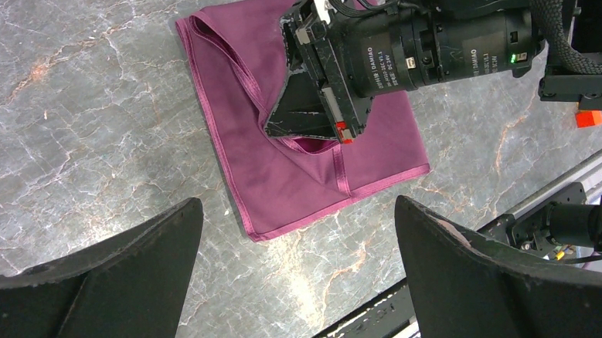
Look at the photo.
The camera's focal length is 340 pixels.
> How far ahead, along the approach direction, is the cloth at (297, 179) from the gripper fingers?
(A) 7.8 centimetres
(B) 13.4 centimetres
(B)
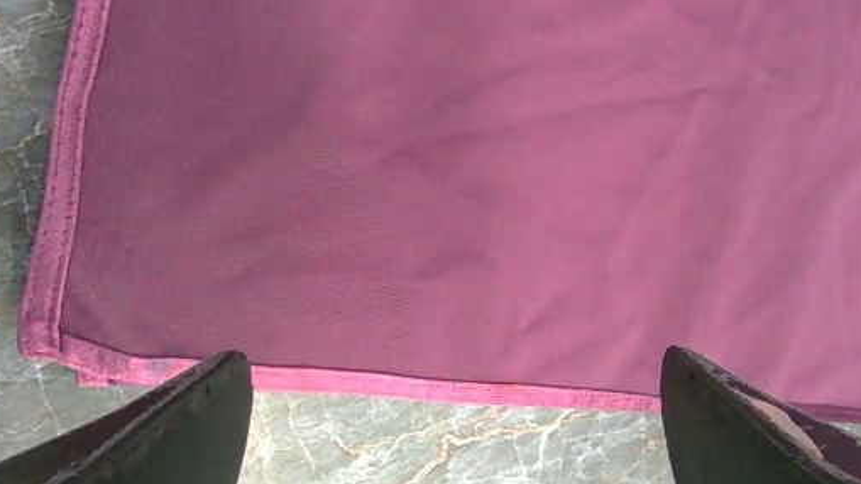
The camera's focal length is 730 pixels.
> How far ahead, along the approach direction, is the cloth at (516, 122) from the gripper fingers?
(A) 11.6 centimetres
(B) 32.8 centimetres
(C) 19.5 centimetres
(A)
